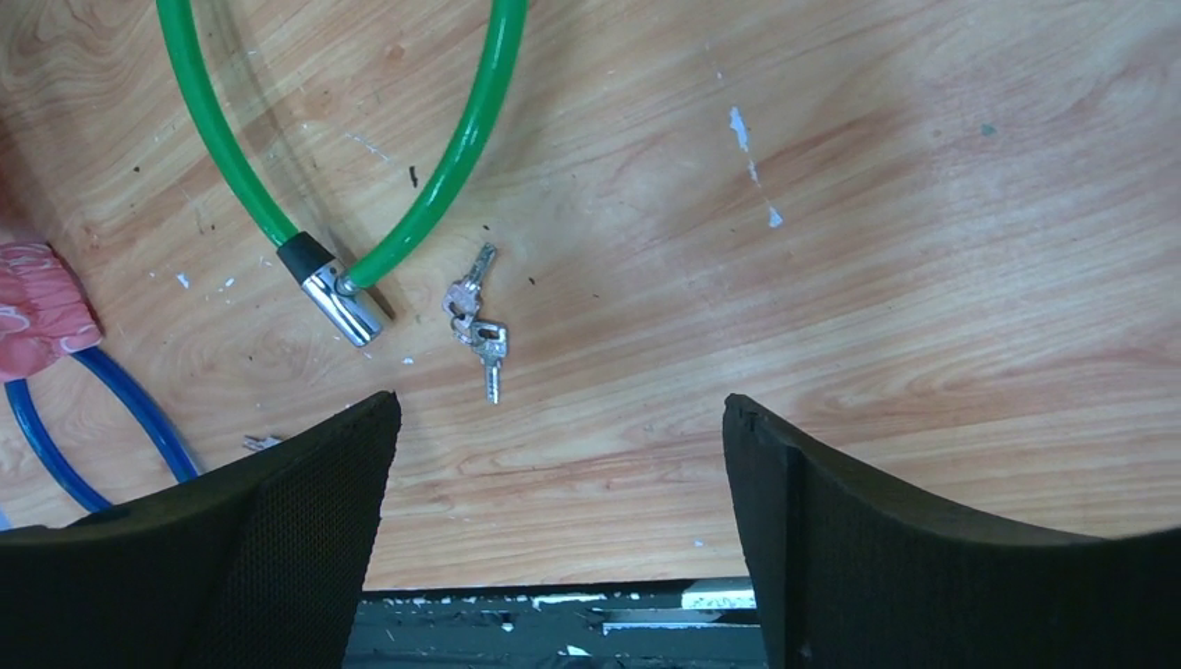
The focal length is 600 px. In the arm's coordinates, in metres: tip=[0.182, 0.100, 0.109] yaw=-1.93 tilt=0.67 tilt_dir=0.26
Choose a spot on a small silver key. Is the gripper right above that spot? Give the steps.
Small silver key: at (489, 333)
Where the gripper would land: (675, 305)
Offset right in the picture ≈ -0.086 m
Offset up in the picture ≈ -0.024 m
Picture right, in the arm's axes = (cos(yaw), sin(yaw)) = (cos(-1.93), sin(-1.93)) = (-0.352, -0.936)
Picture up, in the arm's axes = (-sin(yaw), cos(yaw)) = (0.936, -0.352)
Move = offset right × picture right + offset up × picture up = -0.086 × (-0.352, -0.936) + (-0.024) × (0.936, -0.352) = (0.008, 0.089) m
Target = tip + move = (0.182, 0.100) + (0.008, 0.089) = (0.190, 0.189) m
Distance to move = √(0.008² + 0.089²) = 0.089 m
Lined up (within 0.02 m)? 0.089 ≥ 0.02, so no
